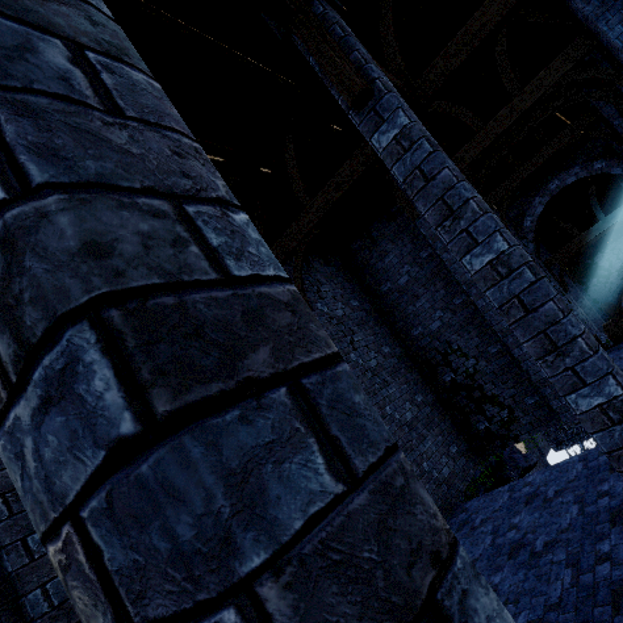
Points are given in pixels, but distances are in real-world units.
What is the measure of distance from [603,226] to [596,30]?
10.0 metres

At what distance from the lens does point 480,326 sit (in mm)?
10611

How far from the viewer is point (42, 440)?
2.13 feet

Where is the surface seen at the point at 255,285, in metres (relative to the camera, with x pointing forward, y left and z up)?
(0.81, 0.10, 0.05)

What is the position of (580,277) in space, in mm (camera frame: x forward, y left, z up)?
(24157, -16139, 1968)

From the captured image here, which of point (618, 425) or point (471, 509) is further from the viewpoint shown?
point (471, 509)

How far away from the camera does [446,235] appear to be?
166 inches

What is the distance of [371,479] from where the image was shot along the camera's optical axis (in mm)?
686

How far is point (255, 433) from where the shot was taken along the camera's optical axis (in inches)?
23.4

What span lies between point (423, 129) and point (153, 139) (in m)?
4.15

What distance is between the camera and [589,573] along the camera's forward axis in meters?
4.27

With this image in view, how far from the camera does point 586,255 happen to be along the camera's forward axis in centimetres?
2417

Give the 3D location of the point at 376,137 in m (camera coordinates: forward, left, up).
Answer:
(4.53, -0.70, 1.82)

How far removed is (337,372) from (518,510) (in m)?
7.70

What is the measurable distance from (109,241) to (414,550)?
676 mm

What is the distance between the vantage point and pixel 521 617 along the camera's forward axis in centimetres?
433

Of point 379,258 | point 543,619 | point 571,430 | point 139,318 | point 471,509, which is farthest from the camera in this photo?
point 379,258

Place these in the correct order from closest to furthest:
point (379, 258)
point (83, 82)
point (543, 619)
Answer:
point (83, 82) → point (543, 619) → point (379, 258)

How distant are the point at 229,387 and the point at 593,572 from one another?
5616mm

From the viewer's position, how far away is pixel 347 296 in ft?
38.1

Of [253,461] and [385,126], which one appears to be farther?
[385,126]

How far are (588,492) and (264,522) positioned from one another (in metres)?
7.28
